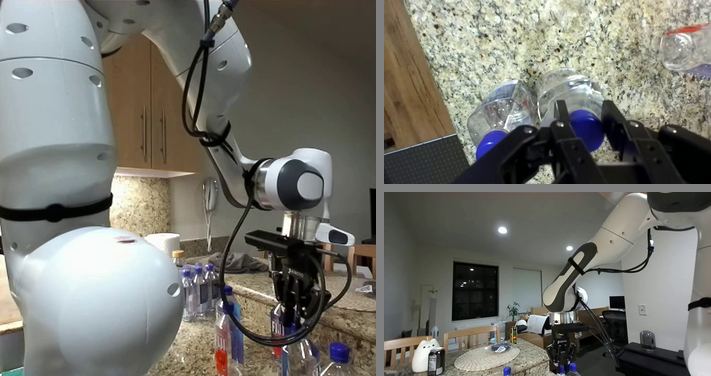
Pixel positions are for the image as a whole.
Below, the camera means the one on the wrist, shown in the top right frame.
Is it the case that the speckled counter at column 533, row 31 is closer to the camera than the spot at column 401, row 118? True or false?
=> true
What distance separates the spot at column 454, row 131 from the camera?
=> ~124.6 cm
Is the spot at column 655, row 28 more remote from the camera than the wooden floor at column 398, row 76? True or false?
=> false
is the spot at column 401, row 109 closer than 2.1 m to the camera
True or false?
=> true
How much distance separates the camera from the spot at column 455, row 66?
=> ~33.5 cm
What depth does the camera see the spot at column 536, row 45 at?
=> ~33.6 cm
